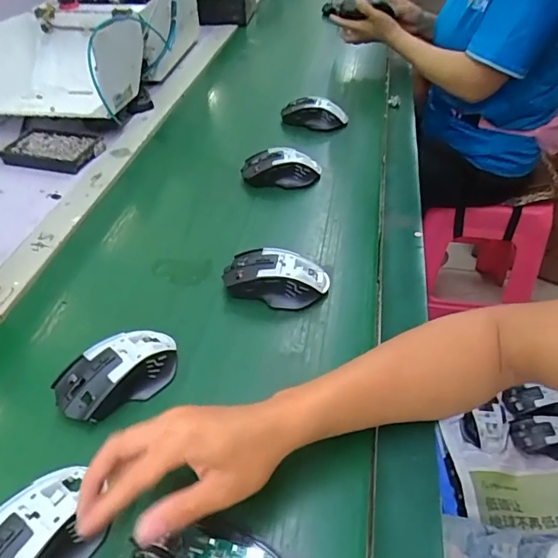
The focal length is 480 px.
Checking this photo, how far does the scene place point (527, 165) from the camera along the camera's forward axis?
41.37 inches

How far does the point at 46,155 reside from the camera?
29.90 inches

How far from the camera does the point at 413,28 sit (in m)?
1.09

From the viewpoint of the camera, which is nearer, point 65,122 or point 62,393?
point 62,393

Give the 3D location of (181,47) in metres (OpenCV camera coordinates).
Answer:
(-0.229, -0.540, 1.126)

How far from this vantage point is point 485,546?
1.629ft

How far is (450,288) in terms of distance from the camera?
1.60 m

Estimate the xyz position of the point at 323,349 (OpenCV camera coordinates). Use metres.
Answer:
(0.047, 0.074, 0.507)

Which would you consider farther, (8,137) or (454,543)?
(8,137)

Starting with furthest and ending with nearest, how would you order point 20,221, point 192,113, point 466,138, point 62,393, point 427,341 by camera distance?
1. point 192,113
2. point 466,138
3. point 20,221
4. point 62,393
5. point 427,341

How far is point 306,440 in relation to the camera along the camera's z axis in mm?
361

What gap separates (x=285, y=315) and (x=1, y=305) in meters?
0.32

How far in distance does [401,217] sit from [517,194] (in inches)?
24.28

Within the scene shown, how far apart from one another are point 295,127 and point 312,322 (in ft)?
1.49

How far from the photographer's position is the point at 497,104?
3.059 feet

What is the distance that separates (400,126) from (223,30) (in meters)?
0.72

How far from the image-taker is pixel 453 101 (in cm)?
100.4

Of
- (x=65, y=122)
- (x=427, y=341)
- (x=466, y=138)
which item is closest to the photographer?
(x=427, y=341)

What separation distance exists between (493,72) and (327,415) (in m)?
0.80

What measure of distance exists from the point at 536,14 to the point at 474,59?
0.12m

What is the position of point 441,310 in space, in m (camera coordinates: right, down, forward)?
(0.427, 0.083, 1.265)

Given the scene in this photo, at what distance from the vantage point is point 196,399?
519 millimetres
